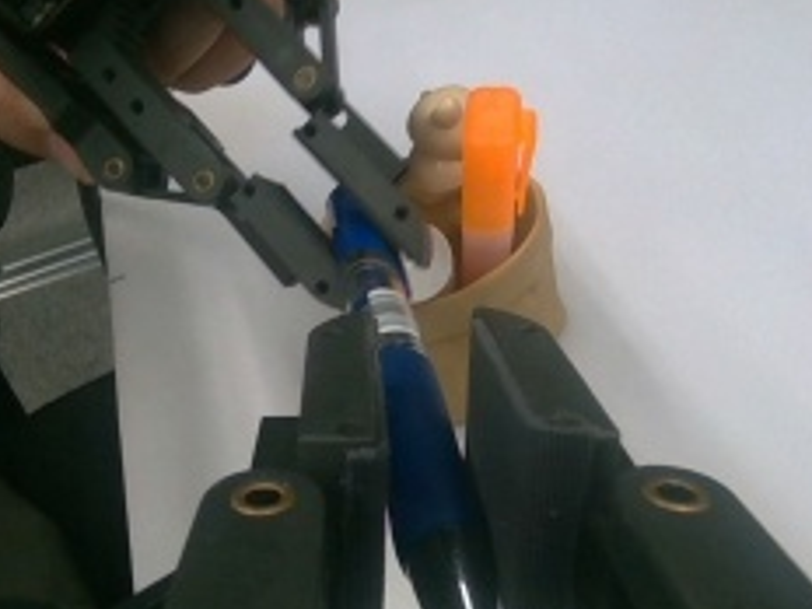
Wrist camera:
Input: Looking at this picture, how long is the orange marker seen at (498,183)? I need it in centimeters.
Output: It's 5.2 centimeters long.
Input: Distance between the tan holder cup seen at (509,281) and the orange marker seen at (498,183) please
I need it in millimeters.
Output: About 37 millimeters, straight-line.
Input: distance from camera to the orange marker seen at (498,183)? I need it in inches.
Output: 8.4 inches from the camera.
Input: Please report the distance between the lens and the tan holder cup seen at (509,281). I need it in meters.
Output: The depth is 0.238 meters.
